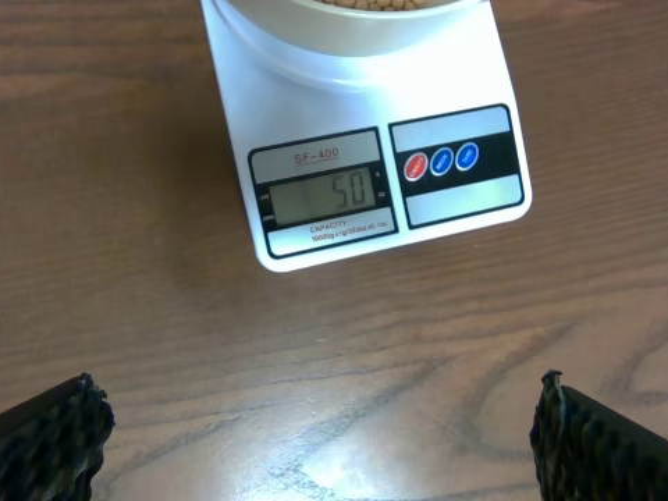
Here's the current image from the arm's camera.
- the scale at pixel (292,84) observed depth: 22 cm.
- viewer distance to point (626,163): 27 cm.
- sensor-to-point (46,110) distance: 23 cm.
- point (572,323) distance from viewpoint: 26 cm.
